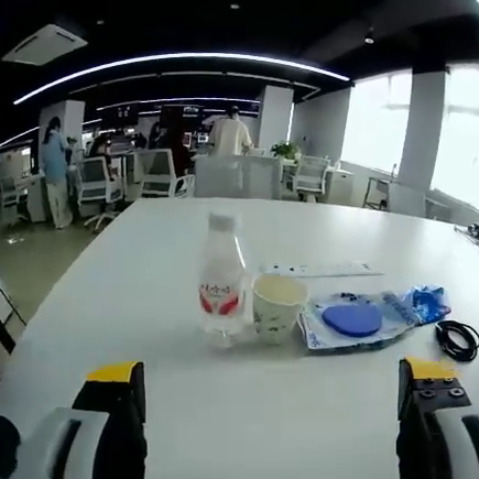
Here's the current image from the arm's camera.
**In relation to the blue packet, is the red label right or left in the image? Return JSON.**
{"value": "left"}

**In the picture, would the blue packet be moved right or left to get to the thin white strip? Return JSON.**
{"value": "left"}

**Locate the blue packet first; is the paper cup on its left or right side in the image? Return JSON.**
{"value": "left"}

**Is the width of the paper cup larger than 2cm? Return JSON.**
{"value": true}

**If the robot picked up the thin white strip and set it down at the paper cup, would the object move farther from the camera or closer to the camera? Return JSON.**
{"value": "closer"}

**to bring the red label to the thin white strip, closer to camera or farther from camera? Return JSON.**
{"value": "farther"}

